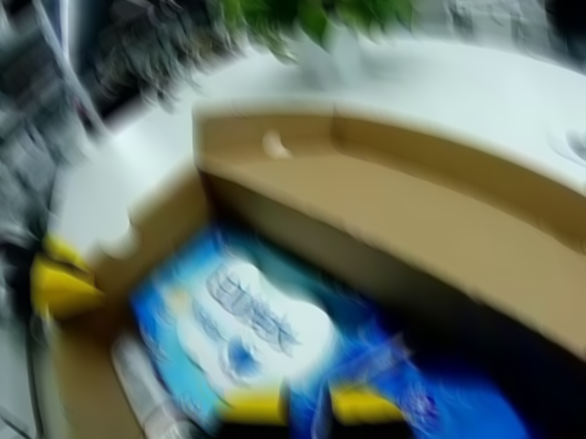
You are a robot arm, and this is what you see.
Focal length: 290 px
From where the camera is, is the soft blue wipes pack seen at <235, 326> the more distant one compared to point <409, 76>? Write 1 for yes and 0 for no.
0
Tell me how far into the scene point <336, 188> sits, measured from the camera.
Around 15.8 centimetres
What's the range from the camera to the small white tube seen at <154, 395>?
Around 13.9 centimetres
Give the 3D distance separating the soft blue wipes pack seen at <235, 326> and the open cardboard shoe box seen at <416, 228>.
Around 11.0 centimetres
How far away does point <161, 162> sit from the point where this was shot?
Around 49.0 centimetres
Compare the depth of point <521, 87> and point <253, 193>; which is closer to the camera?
Point <253, 193>
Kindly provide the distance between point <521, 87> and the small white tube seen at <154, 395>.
Around 63.8 centimetres
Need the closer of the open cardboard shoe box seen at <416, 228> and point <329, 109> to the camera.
The open cardboard shoe box seen at <416, 228>
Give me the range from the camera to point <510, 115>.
Around 29.7 centimetres
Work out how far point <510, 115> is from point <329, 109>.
Around 26.0 centimetres
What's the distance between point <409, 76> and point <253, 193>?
Around 46.0 centimetres
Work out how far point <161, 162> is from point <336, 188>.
Around 43.5 centimetres
